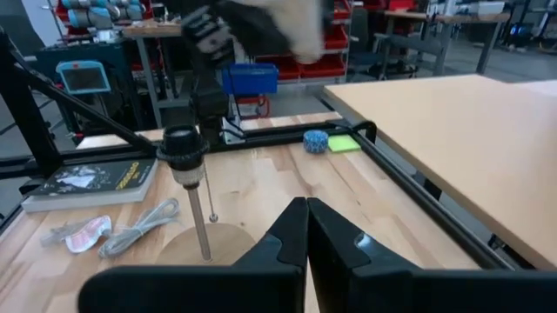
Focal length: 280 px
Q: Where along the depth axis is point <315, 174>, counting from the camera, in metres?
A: I'd say 0.593 m.
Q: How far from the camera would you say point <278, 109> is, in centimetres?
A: Its depth is about 291.6 cm.
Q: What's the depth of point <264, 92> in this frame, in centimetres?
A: Looks like 249.9 cm.
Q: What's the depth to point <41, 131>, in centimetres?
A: About 56.7 cm from the camera.
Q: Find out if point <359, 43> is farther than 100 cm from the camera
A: yes
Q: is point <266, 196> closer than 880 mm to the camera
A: yes
